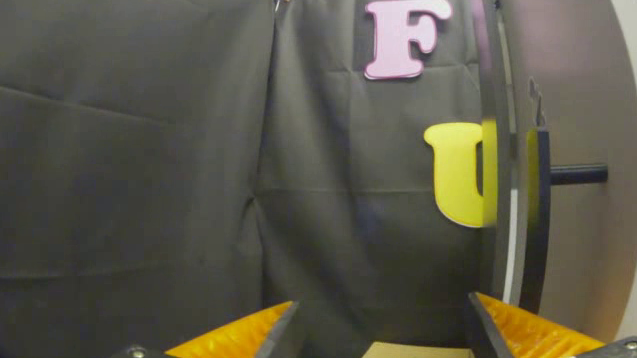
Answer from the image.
(1) I'd like to know the distance between point (135, 102) and point (387, 18). (in meters) Digits only.
Solution: 0.955
(2) Please report the distance between the lens and point (257, 129). (in meters) Digits only.
Solution: 1.178
(3) How far from the camera would you say point (167, 341) is in meters? Digits only.
Solution: 0.761
